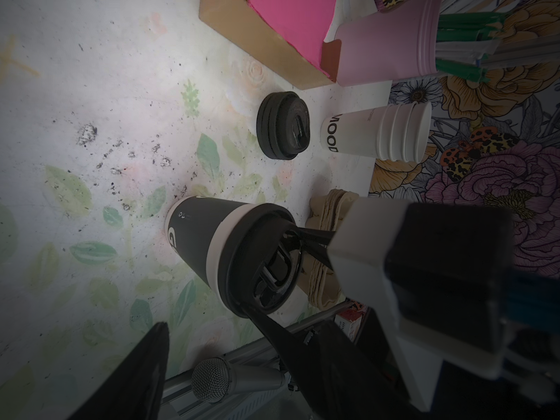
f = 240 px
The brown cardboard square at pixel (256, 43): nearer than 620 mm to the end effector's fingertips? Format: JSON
{"value": true}
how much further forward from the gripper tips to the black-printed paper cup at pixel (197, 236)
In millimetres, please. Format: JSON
{"value_mm": 101}
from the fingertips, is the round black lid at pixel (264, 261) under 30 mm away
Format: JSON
{"value": false}
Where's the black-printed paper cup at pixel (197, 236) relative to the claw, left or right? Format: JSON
{"value": "left"}
